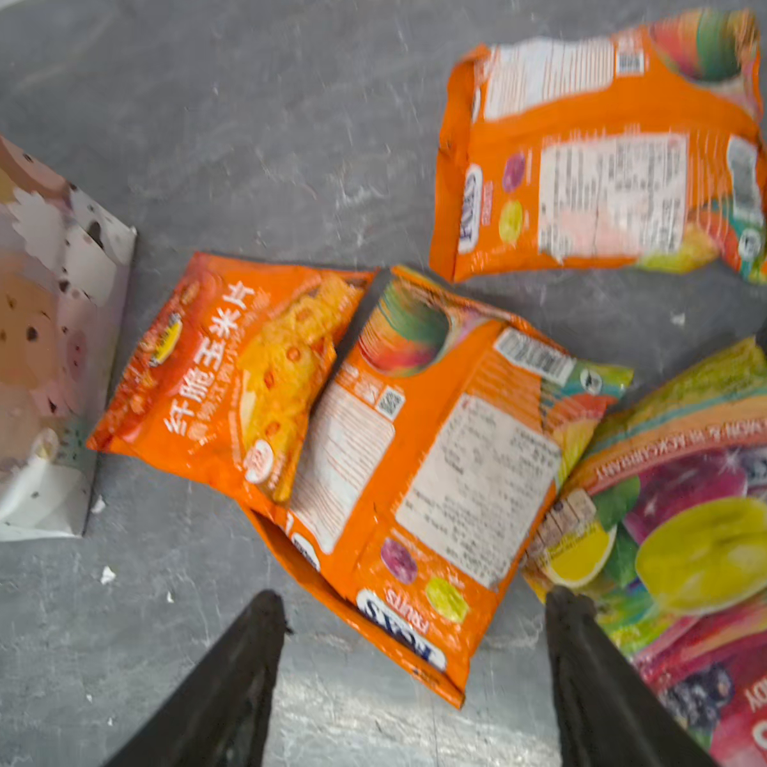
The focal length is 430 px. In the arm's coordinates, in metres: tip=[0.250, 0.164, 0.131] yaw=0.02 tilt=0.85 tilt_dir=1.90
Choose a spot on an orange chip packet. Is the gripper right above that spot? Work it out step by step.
Orange chip packet: pixel (234, 358)
Going straight down, the gripper lands at: (476, 577)
Gap right in the image ≈ -0.129 m
Gap up in the image ≈ 0.101 m
Image right, in the arm's axes = (cos(yaw), sin(yaw)) = (cos(0.02), sin(0.02)) = (1.000, 0.020)
Image up, in the arm's axes = (-sin(yaw), cos(yaw)) = (-0.020, 1.000)
Move = gap right × image right + gap up × image up = -0.129 × (1.000, 0.020) + 0.101 × (-0.020, 1.000) = (-0.131, 0.098) m
Goal = tip + move = (0.250, 0.164) + (-0.131, 0.098) = (0.119, 0.262) m
Length of the move = √((-0.131)² + 0.098²) = 0.164 m
Lined up (within 0.02 m)? 0.164 ≥ 0.02, so no
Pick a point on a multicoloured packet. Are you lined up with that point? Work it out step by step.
Multicoloured packet: pixel (604, 163)
Going straight down, the gripper lands at: (476, 577)
Gap right in the image ≈ 0.067 m
Gap up in the image ≈ 0.158 m
Image right, in the arm's axes = (cos(yaw), sin(yaw)) = (cos(0.02), sin(0.02)) = (1.000, 0.020)
Image up, in the arm's axes = (-sin(yaw), cos(yaw)) = (-0.020, 1.000)
Move = gap right × image right + gap up × image up = 0.067 × (1.000, 0.020) + 0.158 × (-0.020, 1.000) = (0.064, 0.159) m
Goal = tip + move = (0.250, 0.164) + (0.064, 0.159) = (0.314, 0.323) m
Length of the move = √(0.064² + 0.159²) = 0.171 m
Lined up (within 0.02 m)? 0.171 ≥ 0.02, so no
